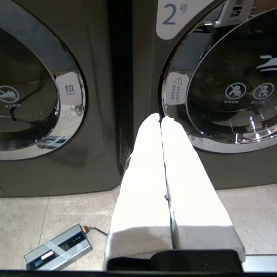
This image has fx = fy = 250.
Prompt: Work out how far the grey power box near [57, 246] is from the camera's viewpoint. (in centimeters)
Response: 88.2 centimeters

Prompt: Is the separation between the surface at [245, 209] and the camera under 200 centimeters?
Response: Yes

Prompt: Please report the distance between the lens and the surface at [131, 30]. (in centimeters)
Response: 54.1 centimeters

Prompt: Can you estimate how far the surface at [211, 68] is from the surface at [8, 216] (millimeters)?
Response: 932 millimeters

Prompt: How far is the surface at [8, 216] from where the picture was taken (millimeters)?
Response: 1003 millimeters

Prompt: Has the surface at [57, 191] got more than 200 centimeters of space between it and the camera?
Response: No

